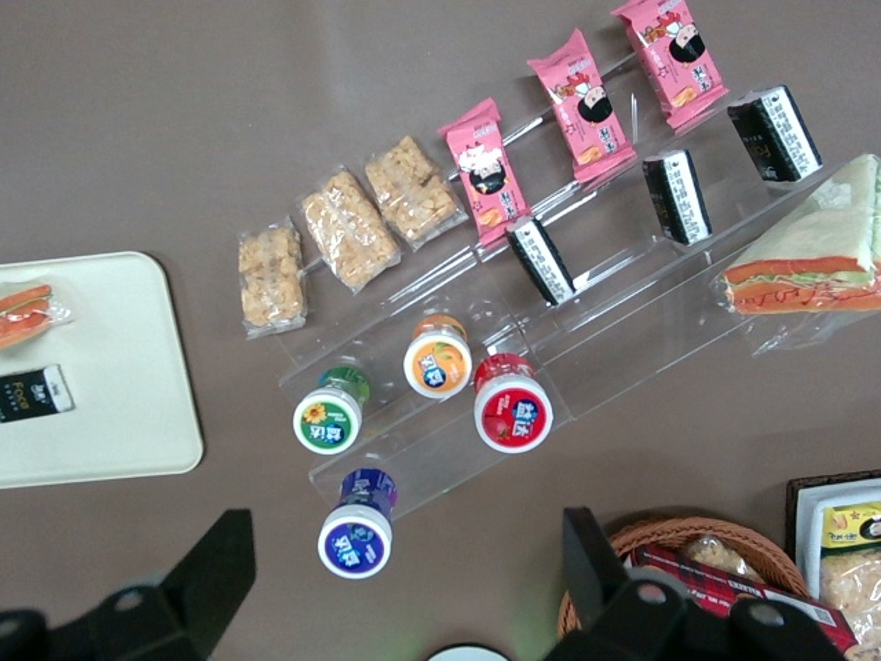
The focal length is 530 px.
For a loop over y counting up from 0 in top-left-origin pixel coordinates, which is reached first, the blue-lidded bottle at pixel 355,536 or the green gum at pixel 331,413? the green gum
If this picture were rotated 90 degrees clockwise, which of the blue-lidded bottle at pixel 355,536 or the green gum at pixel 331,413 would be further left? the blue-lidded bottle
